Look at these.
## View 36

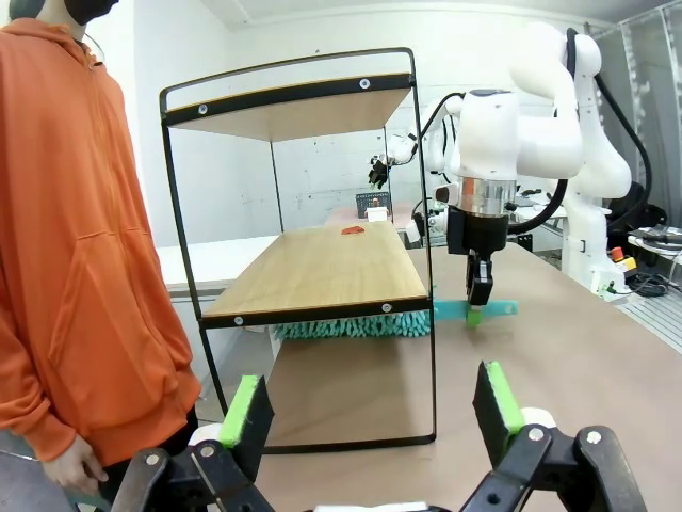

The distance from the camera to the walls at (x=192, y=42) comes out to 2.35 m.
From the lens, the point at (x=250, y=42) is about 3.16 m away.
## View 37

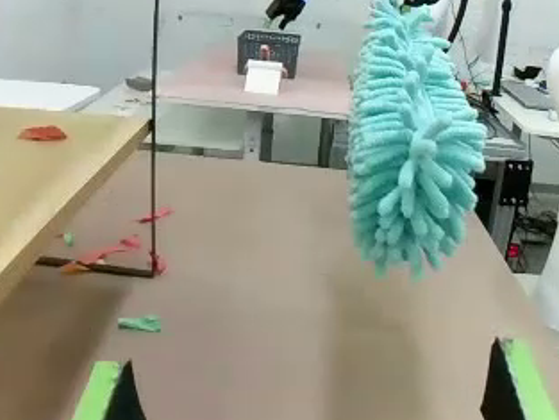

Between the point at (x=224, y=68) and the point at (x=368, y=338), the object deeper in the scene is the point at (x=224, y=68).
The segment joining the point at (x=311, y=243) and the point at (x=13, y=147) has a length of 0.38 m.
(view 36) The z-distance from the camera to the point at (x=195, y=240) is 2.34 m.
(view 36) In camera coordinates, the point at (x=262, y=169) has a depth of 3.49 m.
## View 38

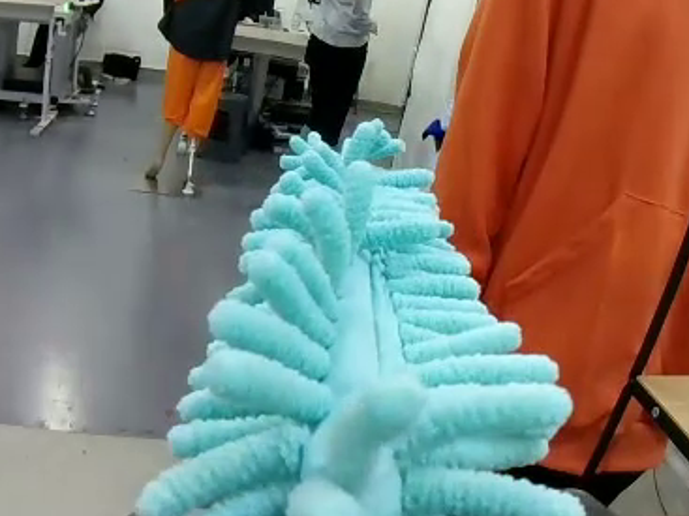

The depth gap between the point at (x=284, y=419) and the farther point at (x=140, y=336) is 2.15 m.
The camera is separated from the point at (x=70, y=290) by 2.40 m.
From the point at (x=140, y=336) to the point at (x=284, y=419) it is 2.27 m.
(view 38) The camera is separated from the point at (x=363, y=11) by 3.01 m.
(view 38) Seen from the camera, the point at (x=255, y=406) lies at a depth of 0.09 m.
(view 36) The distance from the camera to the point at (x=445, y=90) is 3.28 m.
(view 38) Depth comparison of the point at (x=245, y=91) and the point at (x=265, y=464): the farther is the point at (x=245, y=91).
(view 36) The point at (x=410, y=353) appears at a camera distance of 0.54 m.
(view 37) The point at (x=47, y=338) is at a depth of 0.51 m.
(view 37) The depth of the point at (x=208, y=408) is 0.46 m.
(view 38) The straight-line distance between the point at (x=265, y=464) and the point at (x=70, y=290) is 2.52 m.
